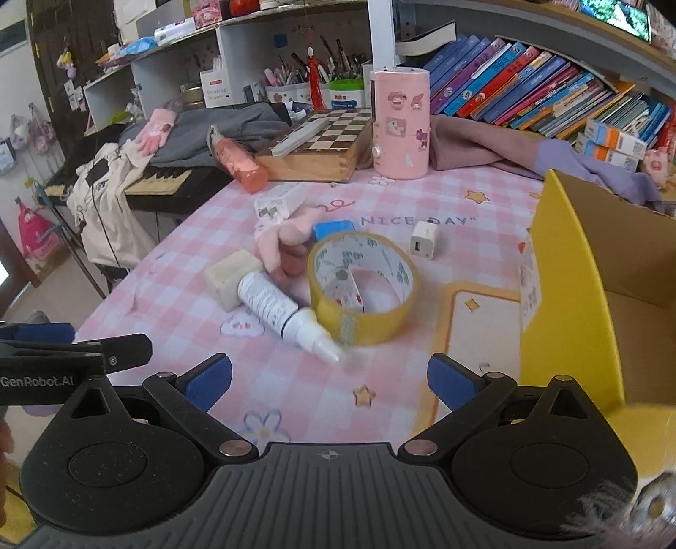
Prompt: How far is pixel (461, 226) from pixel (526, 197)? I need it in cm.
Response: 15.0

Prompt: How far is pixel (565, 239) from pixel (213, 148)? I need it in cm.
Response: 49.3

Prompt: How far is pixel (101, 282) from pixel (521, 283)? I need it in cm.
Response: 128.3

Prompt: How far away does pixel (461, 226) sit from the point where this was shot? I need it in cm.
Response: 33.6

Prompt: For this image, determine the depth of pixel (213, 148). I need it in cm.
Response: 46.3

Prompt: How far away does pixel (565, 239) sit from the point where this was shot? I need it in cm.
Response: 16.1

